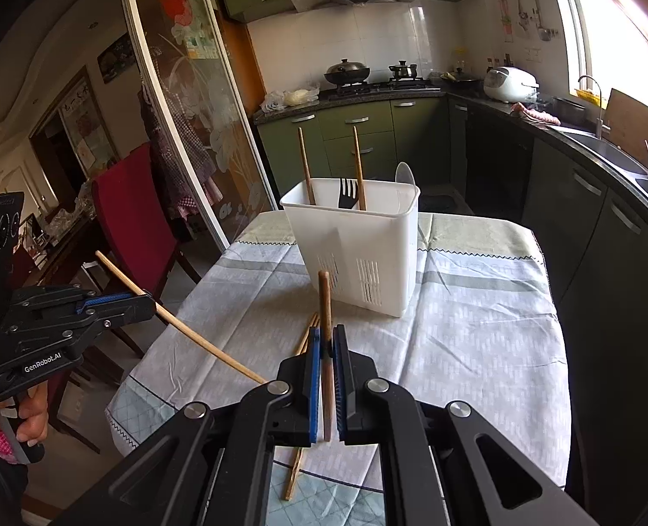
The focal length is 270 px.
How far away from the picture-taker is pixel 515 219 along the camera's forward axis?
984mm

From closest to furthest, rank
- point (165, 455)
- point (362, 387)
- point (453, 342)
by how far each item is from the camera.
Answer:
point (165, 455)
point (362, 387)
point (453, 342)

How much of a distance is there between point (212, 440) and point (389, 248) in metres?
0.223

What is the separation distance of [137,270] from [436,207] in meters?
1.795

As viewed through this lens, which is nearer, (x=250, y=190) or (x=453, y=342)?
(x=453, y=342)

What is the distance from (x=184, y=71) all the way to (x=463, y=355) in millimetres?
1312

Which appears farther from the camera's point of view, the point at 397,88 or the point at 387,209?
the point at 397,88

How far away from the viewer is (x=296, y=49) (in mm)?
1577

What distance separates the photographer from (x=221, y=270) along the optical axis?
48.9cm

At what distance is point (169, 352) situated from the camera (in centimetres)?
36.1

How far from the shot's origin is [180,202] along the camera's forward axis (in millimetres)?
1241

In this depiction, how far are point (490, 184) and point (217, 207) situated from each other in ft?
4.488

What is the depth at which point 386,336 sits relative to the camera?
0.312 meters

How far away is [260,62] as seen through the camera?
64.64 inches

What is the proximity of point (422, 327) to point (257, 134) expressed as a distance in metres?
1.722

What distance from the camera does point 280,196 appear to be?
192.7 cm

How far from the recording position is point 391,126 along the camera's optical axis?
5.015 ft

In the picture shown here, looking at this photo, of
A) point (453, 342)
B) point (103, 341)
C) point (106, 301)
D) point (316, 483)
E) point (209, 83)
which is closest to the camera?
point (106, 301)

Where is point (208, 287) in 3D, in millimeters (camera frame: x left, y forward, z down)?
(216, 460, 44)

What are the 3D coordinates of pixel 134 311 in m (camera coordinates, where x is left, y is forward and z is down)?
(0.132, 0.147, 0.033)

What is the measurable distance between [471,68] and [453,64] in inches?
7.91

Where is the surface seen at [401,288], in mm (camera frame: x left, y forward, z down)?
(-87, 286, 28)

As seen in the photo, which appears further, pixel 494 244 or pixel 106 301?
pixel 494 244
